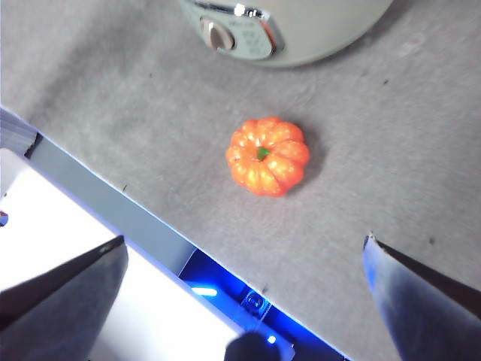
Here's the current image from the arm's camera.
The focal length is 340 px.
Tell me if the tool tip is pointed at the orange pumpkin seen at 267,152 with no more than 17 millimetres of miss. No
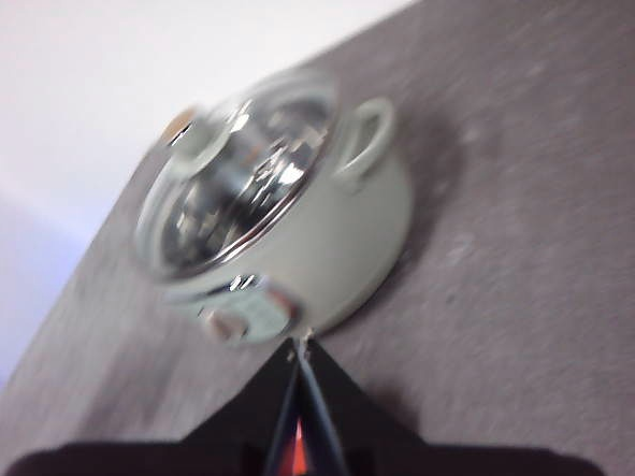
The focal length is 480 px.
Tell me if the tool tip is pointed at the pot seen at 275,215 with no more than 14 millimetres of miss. No
